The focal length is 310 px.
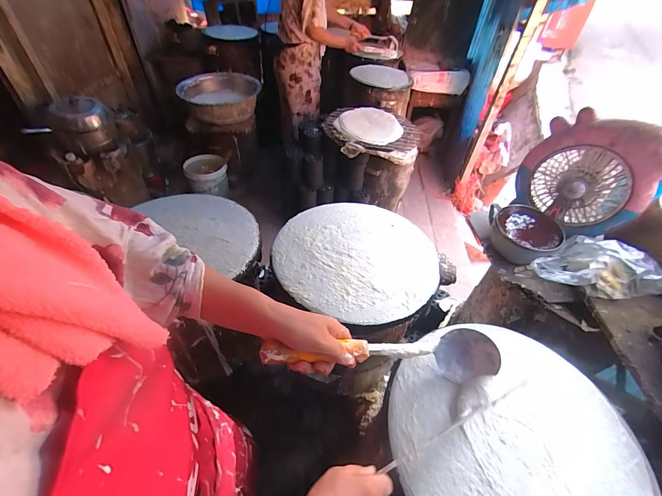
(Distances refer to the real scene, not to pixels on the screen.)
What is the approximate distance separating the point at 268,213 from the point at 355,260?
1.479 meters

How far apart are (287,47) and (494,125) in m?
1.615

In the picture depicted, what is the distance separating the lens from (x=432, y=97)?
247.8 centimetres

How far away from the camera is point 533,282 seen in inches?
28.27

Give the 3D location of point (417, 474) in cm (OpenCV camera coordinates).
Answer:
(11.9, 31.3, 43.1)

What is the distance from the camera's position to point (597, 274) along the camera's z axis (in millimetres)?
650

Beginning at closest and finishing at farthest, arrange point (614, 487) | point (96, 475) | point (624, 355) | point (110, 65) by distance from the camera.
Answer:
1. point (96, 475)
2. point (614, 487)
3. point (624, 355)
4. point (110, 65)

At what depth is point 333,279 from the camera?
2.160 feet

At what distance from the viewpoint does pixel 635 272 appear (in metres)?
0.613

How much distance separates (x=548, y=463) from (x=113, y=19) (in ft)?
9.179

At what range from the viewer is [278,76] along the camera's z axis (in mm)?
2041

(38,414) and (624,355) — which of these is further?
(624,355)

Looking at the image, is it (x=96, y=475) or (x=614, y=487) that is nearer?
(x=96, y=475)

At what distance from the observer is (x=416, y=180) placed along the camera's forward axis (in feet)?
8.591

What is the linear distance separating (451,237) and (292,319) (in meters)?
2.020

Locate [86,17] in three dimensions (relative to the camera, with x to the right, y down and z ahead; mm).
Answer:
(-1411, -1328, 1801)

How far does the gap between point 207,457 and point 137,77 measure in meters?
2.623

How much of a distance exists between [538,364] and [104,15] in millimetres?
2715

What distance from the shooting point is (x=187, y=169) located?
198.1 cm

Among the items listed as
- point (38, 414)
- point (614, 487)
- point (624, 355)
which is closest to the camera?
point (38, 414)

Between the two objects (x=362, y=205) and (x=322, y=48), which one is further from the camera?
(x=322, y=48)

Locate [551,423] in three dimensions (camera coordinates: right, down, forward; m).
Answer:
(0.332, 0.265, 0.471)

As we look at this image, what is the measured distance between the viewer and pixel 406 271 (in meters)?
0.692
